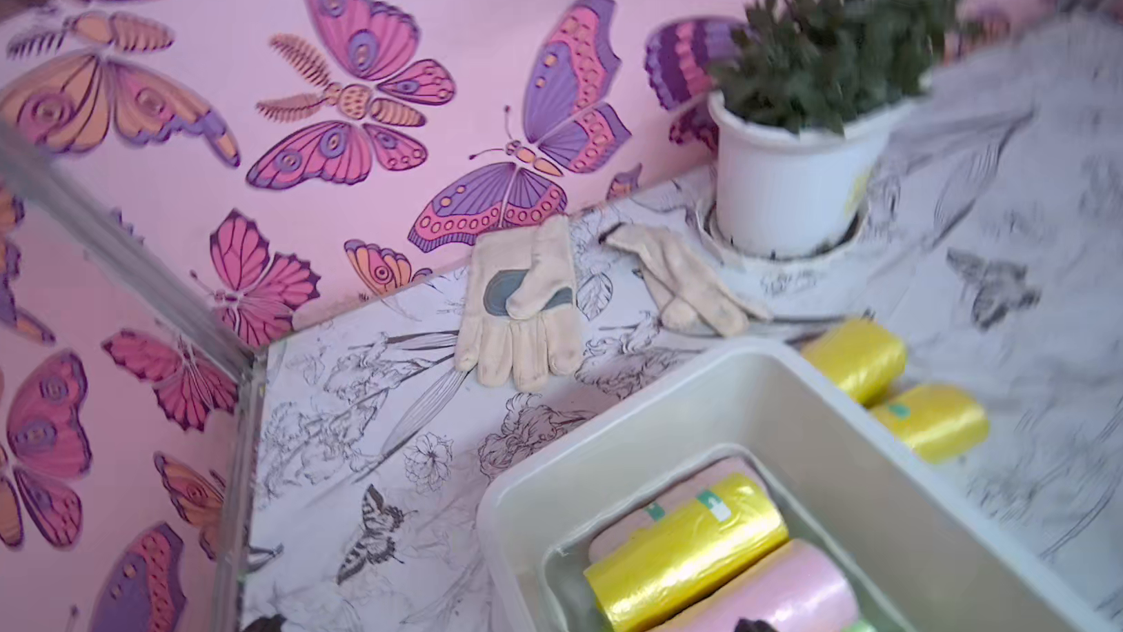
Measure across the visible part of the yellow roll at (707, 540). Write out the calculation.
True size ≈ 12.2 cm
Edges: (601, 608), (771, 501)
Size in pixels = √((771 - 601)² + (608 - 501)²) = 201 px
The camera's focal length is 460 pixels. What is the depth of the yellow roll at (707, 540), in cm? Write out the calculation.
Distance from the camera = focal length · true size / size in pixels = 460 · 12.2 / 201 = 27.9 cm
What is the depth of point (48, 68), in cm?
38.2
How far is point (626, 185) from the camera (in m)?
0.610
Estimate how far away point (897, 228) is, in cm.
45.3
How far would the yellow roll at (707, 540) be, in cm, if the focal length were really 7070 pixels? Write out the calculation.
Distance from the camera = focal length · true size / size in pixels = 7070 · 12.2 / 201 = 429.1 cm
